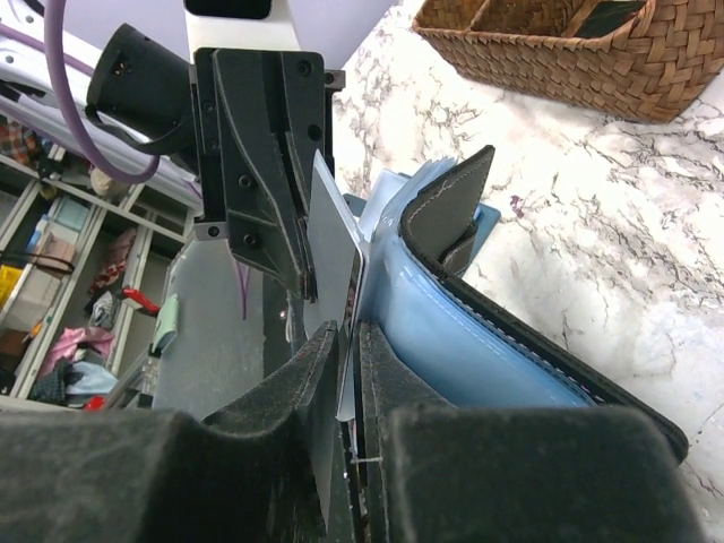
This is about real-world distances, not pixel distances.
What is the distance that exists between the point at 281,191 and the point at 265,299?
451 mm

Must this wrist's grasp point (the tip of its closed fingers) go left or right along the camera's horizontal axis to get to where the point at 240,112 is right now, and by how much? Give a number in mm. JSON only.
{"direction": "left", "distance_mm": 51}

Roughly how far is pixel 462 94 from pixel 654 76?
23.2cm

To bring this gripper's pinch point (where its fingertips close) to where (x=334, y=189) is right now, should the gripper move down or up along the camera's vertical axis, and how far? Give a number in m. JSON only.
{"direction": "up", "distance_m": 0.049}

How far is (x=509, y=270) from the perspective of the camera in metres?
0.330

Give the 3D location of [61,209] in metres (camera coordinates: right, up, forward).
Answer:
(-1.697, 0.362, 2.446)

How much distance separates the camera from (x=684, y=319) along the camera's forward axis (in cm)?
23.1

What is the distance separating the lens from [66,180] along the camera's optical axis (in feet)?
7.836

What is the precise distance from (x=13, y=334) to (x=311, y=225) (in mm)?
2498

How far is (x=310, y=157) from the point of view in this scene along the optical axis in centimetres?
20.6

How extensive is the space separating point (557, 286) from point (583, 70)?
0.455 feet

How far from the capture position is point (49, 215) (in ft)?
7.761

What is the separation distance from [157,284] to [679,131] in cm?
282.3

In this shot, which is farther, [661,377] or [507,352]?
[661,377]

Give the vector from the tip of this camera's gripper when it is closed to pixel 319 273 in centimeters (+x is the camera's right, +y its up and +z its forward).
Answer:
(-1.2, 2.0, 2.2)

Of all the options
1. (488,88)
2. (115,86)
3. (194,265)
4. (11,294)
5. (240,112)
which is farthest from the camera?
(11,294)

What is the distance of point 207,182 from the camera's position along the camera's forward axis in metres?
0.235

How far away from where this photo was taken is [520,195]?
1.148 feet

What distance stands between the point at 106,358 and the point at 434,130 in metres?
2.156

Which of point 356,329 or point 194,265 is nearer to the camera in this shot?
point 356,329

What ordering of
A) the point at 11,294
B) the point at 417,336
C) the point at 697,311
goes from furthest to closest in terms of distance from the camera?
the point at 11,294 → the point at 697,311 → the point at 417,336

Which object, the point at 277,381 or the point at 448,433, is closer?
the point at 448,433

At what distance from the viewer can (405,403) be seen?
0.267 ft

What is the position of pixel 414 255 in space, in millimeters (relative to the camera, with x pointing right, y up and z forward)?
(13, 5, 123)

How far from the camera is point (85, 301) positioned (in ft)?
8.008

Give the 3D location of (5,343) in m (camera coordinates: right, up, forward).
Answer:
(-1.653, -0.314, 2.007)

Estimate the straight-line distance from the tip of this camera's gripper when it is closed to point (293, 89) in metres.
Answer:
0.127
